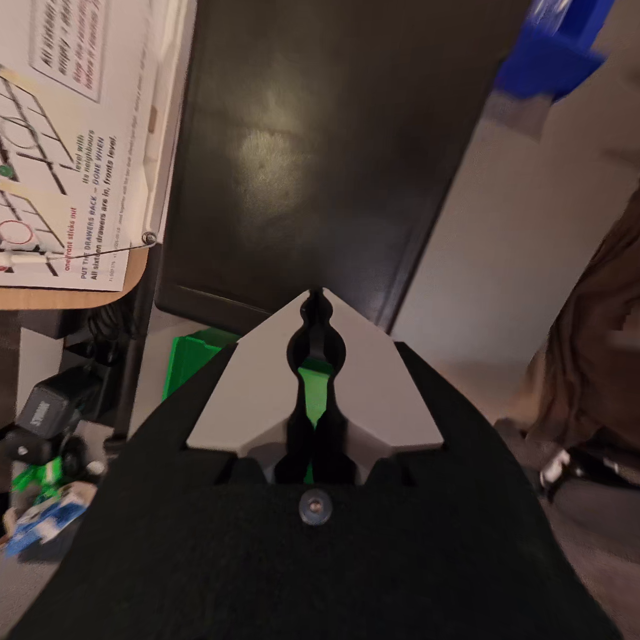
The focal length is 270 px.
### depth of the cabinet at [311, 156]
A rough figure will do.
15 cm.

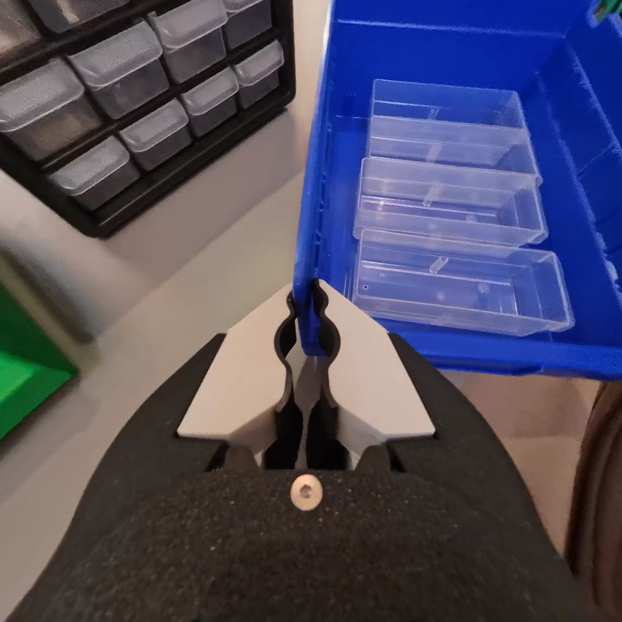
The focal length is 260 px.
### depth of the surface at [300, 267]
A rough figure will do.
12 cm.

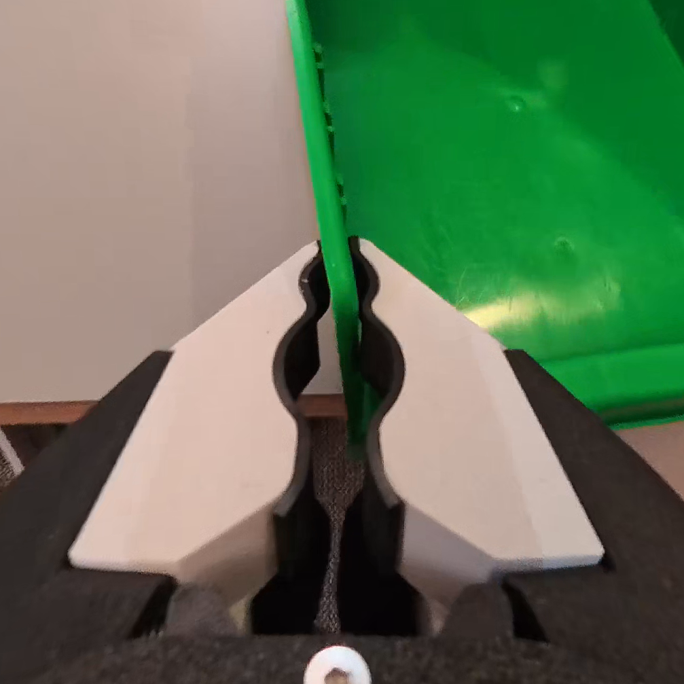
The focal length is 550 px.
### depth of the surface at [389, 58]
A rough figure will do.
25 cm.

